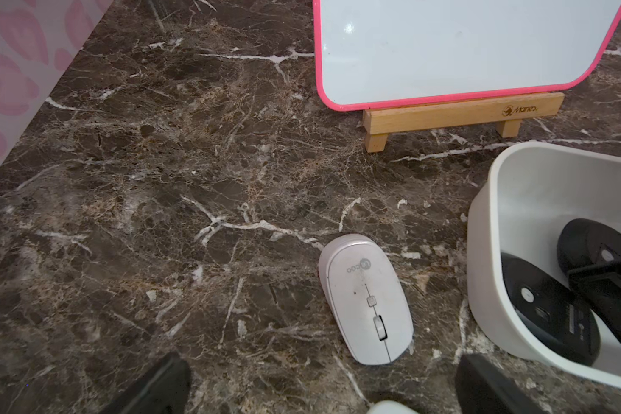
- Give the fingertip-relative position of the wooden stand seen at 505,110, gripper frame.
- 6.8 in to the right, 1.7 in up, 8.4 in forward.
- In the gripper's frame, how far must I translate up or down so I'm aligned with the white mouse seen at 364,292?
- 2.6 in down.
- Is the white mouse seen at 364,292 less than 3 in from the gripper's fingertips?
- Nope.
